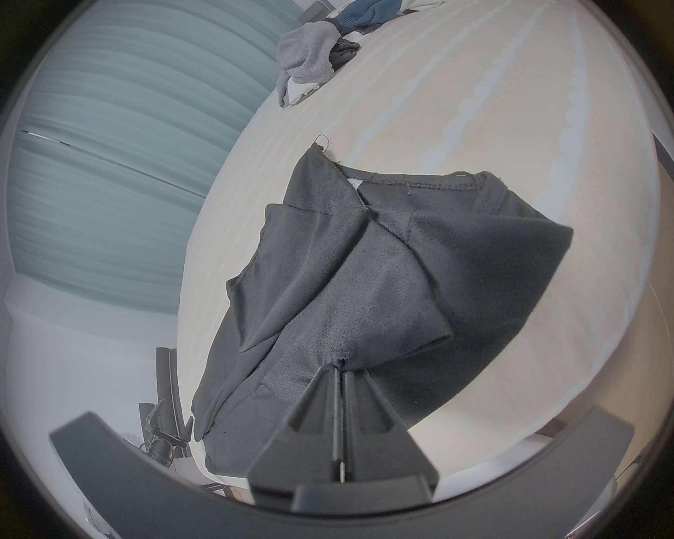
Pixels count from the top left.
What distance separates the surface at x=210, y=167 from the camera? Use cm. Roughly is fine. 113 cm
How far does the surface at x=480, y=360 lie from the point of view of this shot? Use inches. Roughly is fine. 3 in
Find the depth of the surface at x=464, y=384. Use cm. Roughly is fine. 7 cm
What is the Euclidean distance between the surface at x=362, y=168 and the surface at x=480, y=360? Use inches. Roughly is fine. 6 in
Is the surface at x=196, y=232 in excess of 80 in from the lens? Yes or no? no
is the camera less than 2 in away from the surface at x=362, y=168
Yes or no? no
